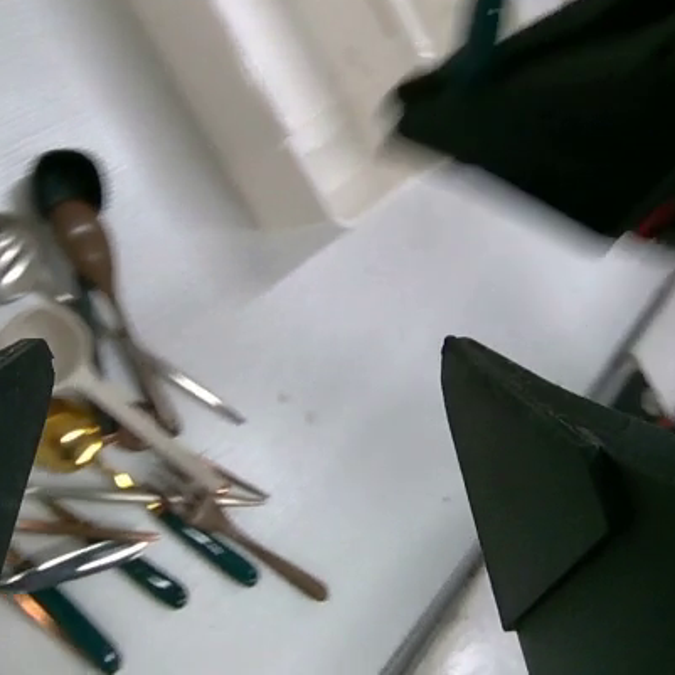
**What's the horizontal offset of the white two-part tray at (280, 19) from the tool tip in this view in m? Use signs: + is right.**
+0.017

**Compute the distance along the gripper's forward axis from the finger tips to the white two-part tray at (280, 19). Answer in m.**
0.395

